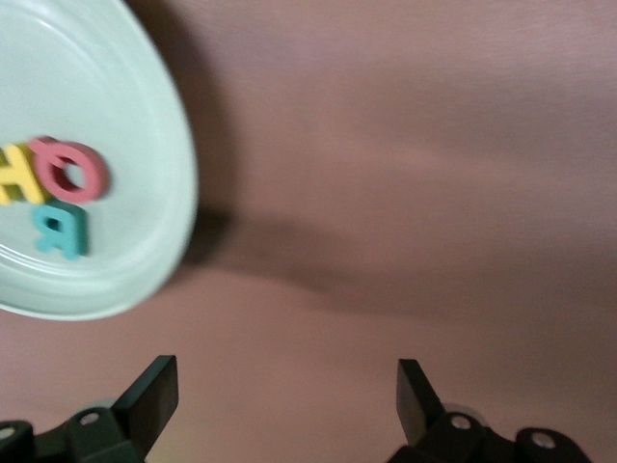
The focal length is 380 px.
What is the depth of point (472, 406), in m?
0.260
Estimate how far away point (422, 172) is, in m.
0.186
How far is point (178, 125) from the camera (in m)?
0.156
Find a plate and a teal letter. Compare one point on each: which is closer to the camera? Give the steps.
Plate: pixel (87, 84), depth ~ 17.6 cm
Teal letter: pixel (61, 221), depth ~ 20.4 cm
Depths: 17.6 < 20.4
Closer: plate
